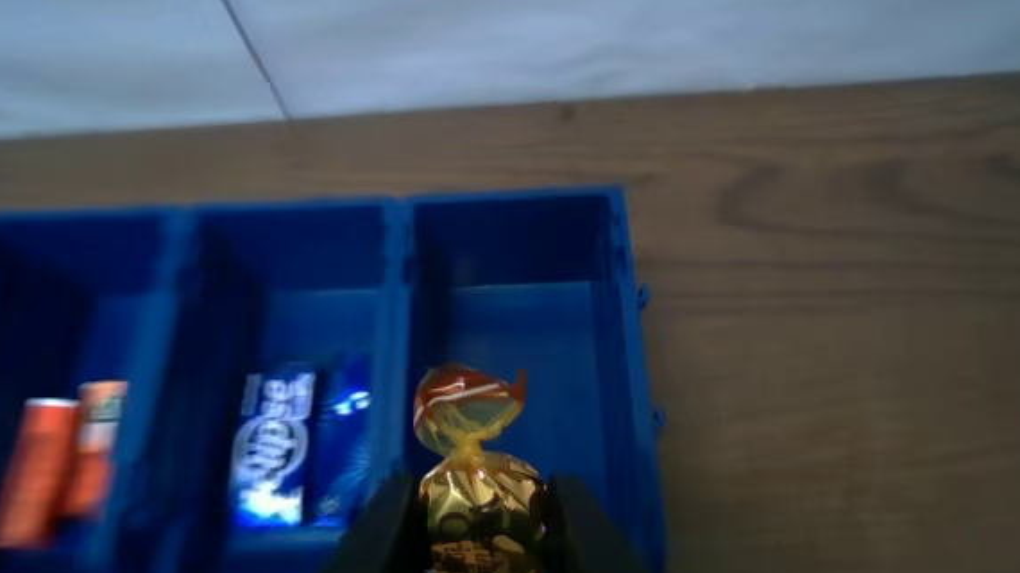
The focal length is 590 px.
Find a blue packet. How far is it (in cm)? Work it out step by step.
Position in the image: (271, 441)
Opposite edges: (264, 527), (278, 369)
Size in the image = sqrt((278 - 264)^2 + (527 - 369)^2) = 159 px
Physical size: about 7.3 cm
Distance = focal length * physical size / size in the image = 590 * 7.3 / 159 = 27.1 cm
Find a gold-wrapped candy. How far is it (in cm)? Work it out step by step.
Position in the image: (482, 489)
Opposite edges: (421, 485), (537, 474)
Size in the image = sqrt((537 - 421)^2 + (485 - 474)^2) = 117 px
Physical size: about 1.7 cm
Distance = focal length * physical size / size in the image = 590 * 1.7 / 117 = 8.6 cm
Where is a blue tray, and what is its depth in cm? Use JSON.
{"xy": [167, 298], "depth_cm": 24.4}
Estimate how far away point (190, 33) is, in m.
0.317
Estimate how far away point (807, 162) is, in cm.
35.9
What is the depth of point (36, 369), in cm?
28.4
